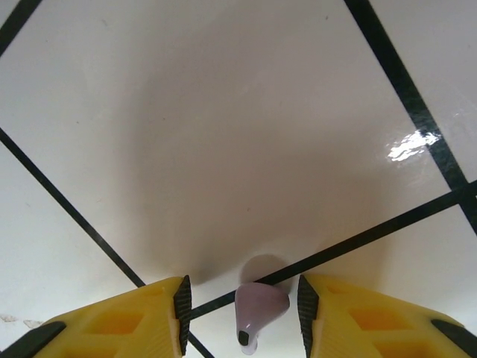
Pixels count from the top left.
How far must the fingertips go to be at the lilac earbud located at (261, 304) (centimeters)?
0.8
